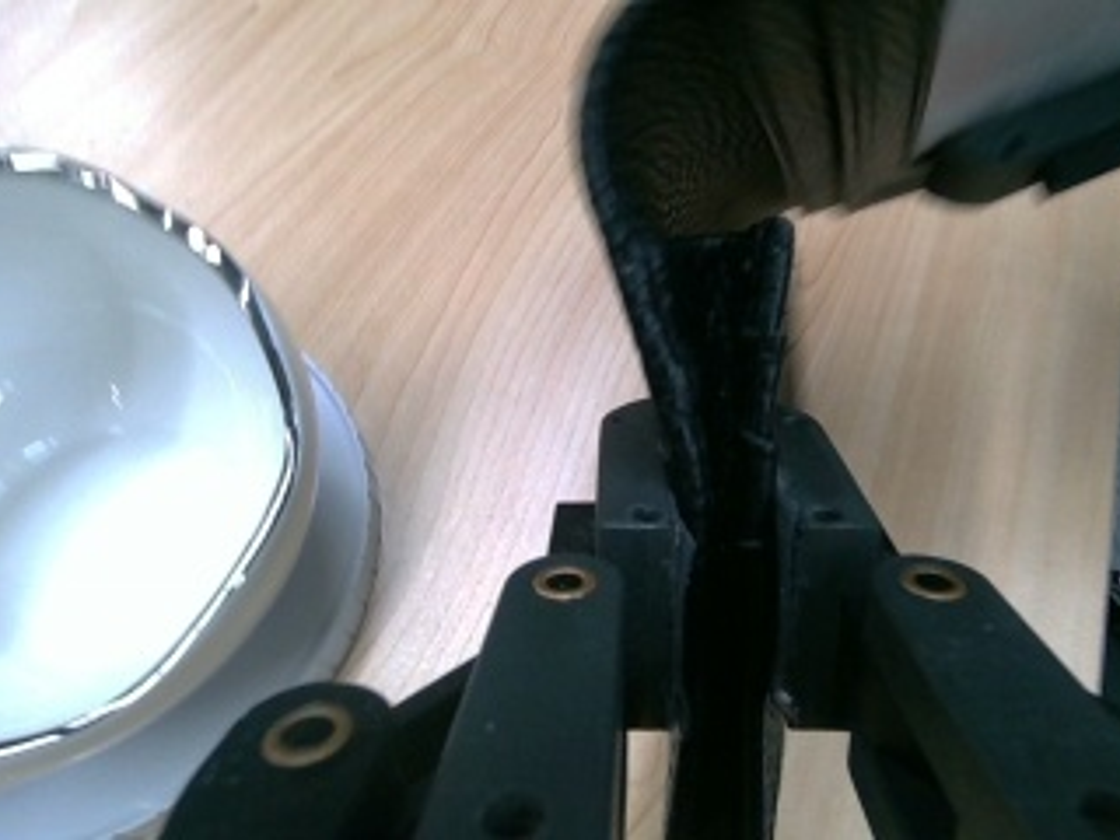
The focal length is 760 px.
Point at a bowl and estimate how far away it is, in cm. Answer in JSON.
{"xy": [64, 460], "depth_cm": 22.0}
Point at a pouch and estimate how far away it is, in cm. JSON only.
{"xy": [726, 295], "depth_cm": 8.9}
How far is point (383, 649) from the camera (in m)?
0.22
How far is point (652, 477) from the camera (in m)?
0.09
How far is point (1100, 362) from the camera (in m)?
0.30
